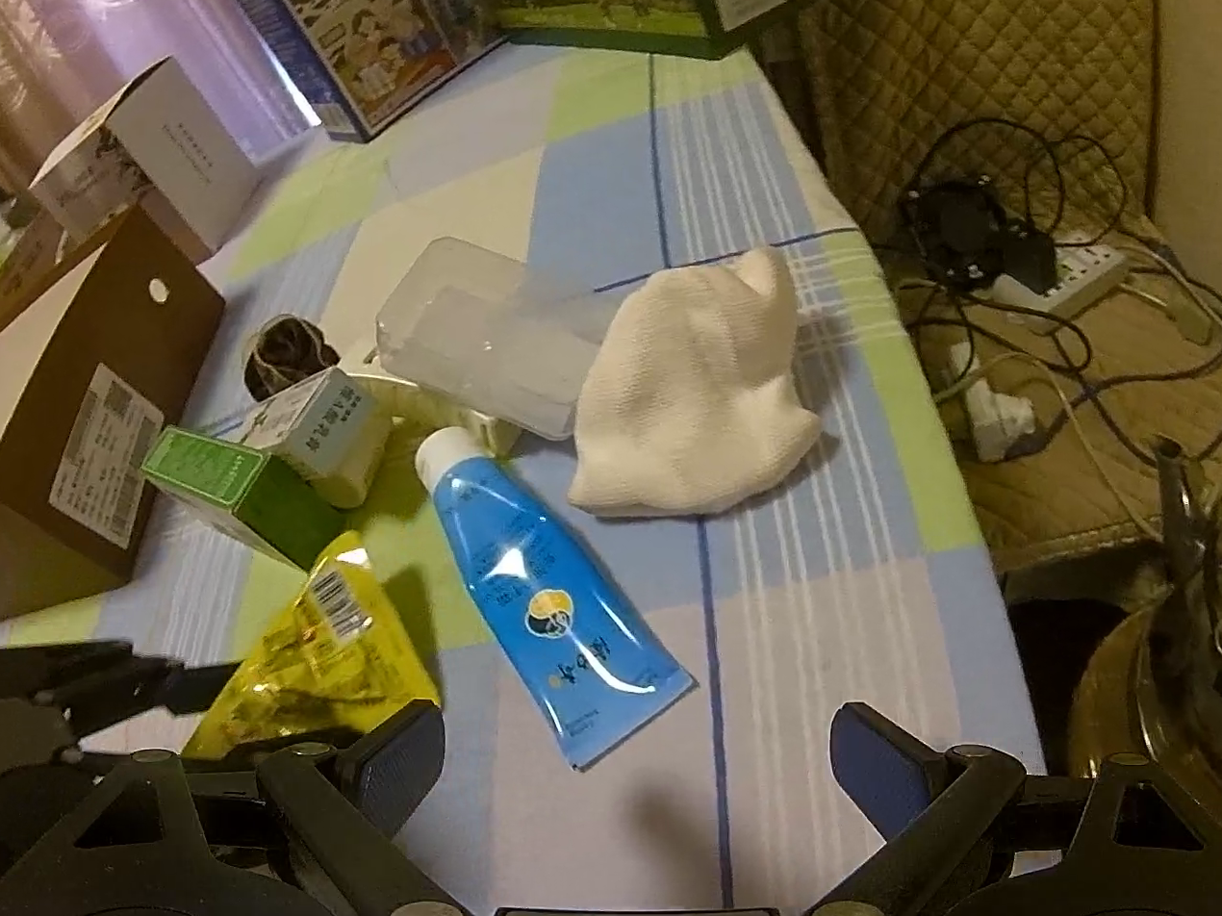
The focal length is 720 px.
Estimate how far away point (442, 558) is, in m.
0.28
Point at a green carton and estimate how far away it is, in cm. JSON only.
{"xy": [244, 493], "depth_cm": 26.1}
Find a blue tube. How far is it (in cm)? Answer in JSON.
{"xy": [581, 648], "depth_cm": 23.6}
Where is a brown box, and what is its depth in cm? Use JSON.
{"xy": [20, 505], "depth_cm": 28.2}
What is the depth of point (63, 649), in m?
0.21
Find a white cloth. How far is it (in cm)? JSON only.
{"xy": [688, 419], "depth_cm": 24.0}
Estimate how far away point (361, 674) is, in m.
0.23
